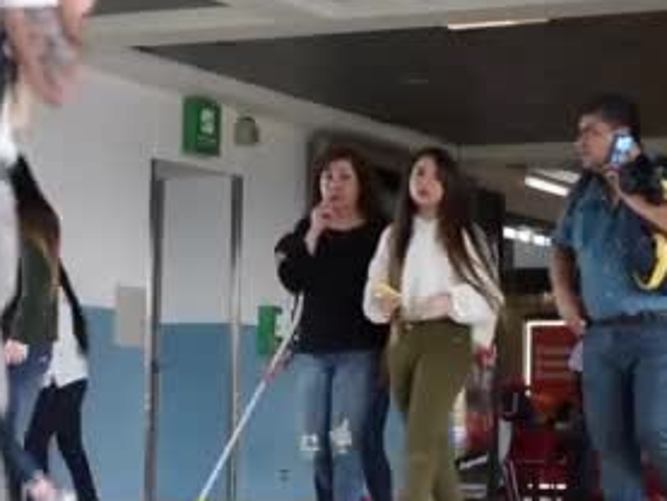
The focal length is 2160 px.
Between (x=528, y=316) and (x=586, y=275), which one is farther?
(x=528, y=316)

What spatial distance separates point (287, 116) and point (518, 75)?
2.27 metres

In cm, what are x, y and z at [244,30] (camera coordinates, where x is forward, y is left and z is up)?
(1359, 56, 139)

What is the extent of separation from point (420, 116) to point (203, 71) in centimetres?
306

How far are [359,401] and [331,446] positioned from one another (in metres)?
0.35

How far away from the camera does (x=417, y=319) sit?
8.07 metres

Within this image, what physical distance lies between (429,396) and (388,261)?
574 millimetres

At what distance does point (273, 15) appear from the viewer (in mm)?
13246

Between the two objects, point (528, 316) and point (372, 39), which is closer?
point (372, 39)

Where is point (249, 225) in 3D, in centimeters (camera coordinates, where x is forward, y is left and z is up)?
(1714, 67, 20)

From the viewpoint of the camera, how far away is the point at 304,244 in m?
8.64

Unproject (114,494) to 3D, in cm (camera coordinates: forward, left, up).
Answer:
(1520, 155, -173)

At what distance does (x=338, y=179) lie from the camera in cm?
854

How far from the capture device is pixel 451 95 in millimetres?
16743

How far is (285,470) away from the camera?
1735 cm

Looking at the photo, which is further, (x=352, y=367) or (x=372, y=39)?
(x=372, y=39)

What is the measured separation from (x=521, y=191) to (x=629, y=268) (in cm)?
1448

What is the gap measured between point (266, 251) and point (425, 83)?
2.15 meters

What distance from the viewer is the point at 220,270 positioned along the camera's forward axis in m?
16.9

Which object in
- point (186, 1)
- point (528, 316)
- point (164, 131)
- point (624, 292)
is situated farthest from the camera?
point (528, 316)

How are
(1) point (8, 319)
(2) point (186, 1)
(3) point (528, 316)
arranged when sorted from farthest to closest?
(3) point (528, 316) → (2) point (186, 1) → (1) point (8, 319)

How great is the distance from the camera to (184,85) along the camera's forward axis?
51.5 ft

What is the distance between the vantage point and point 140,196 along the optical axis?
1557cm
